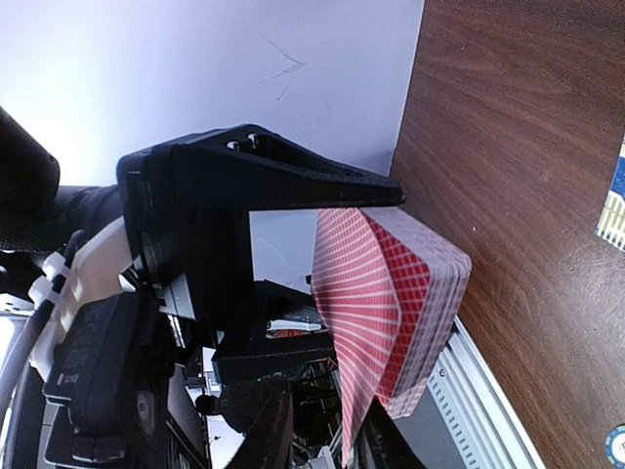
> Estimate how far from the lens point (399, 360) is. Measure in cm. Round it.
Estimated at 9 centimetres.
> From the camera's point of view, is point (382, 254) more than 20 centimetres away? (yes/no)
no
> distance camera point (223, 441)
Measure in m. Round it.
Around 3.05 metres.
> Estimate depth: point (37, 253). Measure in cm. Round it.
That's 13 centimetres.
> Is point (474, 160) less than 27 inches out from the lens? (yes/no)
yes
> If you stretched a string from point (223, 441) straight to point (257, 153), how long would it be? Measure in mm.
Approximately 3861 millimetres.
